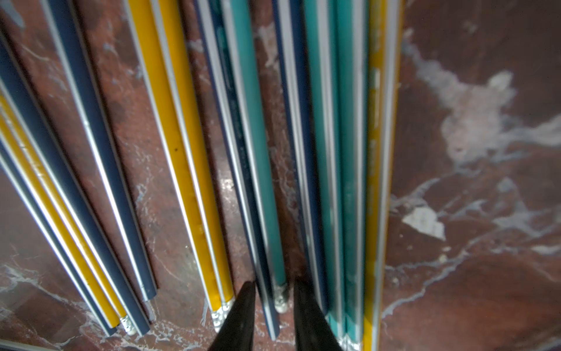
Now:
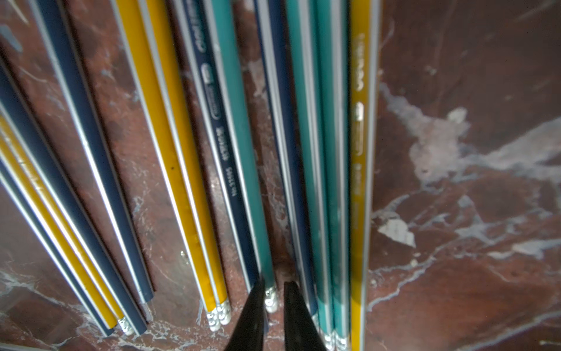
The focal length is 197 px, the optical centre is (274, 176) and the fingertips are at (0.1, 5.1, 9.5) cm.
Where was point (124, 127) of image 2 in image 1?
[127, 107]
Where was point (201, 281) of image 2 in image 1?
[206, 277]
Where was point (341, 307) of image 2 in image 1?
[355, 308]
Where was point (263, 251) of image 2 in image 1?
[273, 243]
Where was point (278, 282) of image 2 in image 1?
[288, 280]
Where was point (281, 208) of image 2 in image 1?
[293, 196]
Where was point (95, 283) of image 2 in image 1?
[98, 278]
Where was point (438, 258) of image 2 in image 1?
[472, 253]
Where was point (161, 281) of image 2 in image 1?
[164, 278]
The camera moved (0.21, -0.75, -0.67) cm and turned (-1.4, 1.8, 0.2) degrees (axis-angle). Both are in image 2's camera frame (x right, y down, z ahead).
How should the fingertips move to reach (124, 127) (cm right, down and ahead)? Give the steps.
Same point in image 1: (127, 107)
Lens distortion: small
Without the rotation = (127, 107) rotated by (1.4, -1.8, -0.2) degrees = (115, 100)
Parallax in y = 100 − 127 = -27 px
Pixels from centre = 100 − 176 = -76 px
Depth = (focal length × move down − pixels from centre × move ahead) ÷ parallax = (197 × (-0.75) − (-76) × (-0.67)) ÷ (-27) = (-147.75 − 50.92) ÷ (-27) = -198.67 ÷ (-27) = 7.4 cm
Right of the camera = (x − centre x) × depth ÷ focal length = (124 − 274) × 7.4 ÷ 197 = -5.6 cm
Down from the camera = (y − centre y) × depth ÷ focal length = (127 − 176) × 7.4 ÷ 197 = -1.8 cm
From the fingertips = (right, down, depth) − fingertips = (-5.6, -1.8, 7.4) − (0.1, 5.1, 9.5) = (-5.7, -6.9, -2.1) cm
Would the fingertips close on that exact spot? no
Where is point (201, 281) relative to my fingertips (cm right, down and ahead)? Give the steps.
Same point in image 1: (206, 277)
Lens distortion: small, but non-square pixels can throw off triangulation
Estimated depth ≈ 10.2 cm
Right of the camera ≈ -3.8 cm
Down from the camera ≈ 5.0 cm
From the fingertips = (right, down, depth) − fingertips = (-3.8, 5.0, 10.2) − (0.1, 5.1, 9.5) = (-3.9, -0.1, 0.7) cm
Would the fingertips close on that exact spot? maybe
